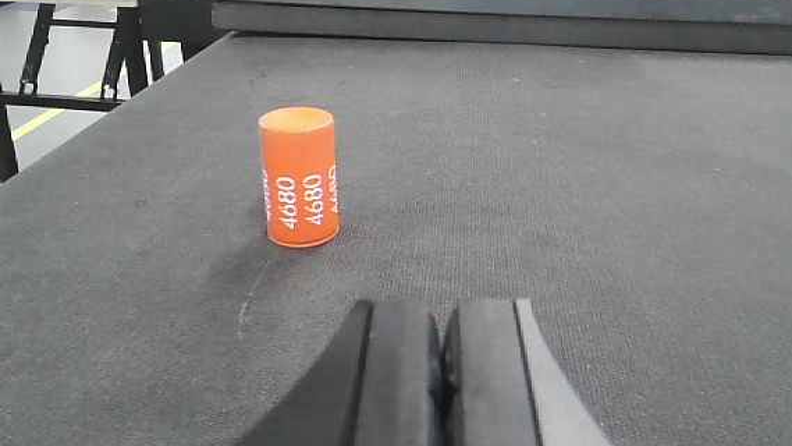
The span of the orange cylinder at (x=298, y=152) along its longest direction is 8.9 centimeters.
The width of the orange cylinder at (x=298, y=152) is 4.4 centimeters.
